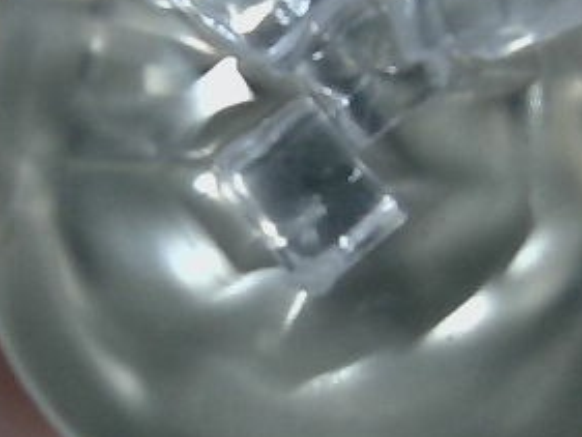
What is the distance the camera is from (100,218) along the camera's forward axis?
0.14m

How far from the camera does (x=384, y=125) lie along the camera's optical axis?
0.14 meters

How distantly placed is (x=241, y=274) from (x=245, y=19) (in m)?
0.04

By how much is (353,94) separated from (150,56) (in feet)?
0.10

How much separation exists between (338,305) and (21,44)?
2.35 inches

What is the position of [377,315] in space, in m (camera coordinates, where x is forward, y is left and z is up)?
(0.140, -0.013, -0.014)

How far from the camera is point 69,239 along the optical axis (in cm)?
13.7

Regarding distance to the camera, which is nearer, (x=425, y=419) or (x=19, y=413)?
(x=425, y=419)

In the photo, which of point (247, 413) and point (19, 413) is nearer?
point (247, 413)

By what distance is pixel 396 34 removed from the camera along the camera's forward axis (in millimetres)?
142

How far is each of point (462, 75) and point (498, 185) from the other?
17mm

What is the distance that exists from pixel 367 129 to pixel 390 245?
0.02m

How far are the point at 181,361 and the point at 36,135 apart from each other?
0.128 ft

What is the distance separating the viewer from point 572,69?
0.463 ft

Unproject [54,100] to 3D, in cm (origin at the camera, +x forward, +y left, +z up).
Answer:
(14.0, 3.5, 1.7)

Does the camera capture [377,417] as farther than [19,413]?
No

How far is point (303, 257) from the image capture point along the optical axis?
0.461ft

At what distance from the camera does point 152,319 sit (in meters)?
0.14

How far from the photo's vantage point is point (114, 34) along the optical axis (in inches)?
5.64

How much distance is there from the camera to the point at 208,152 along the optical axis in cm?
14.3

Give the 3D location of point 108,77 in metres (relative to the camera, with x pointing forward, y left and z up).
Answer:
(0.143, 0.027, 0.021)
